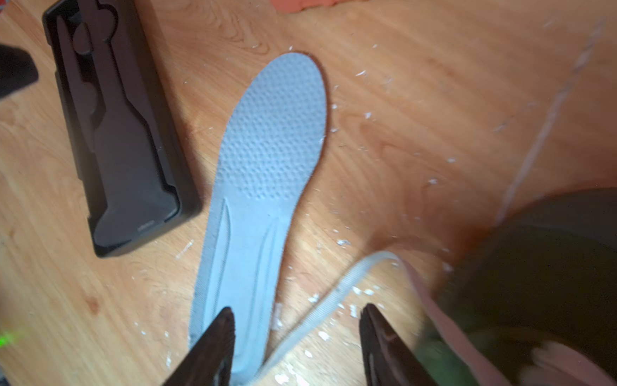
Give me the depth of the insole near (268,160). Answer in millimeters. Digits only.
Answer: 184
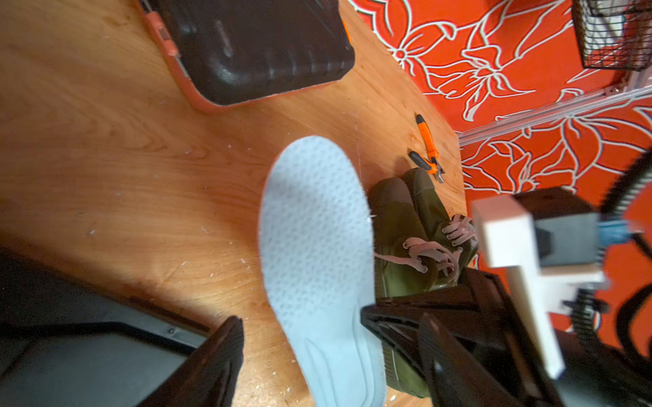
Give me the depth of the shoe near (398,226). Answer in millimeters. Digits only.
Answer: 313
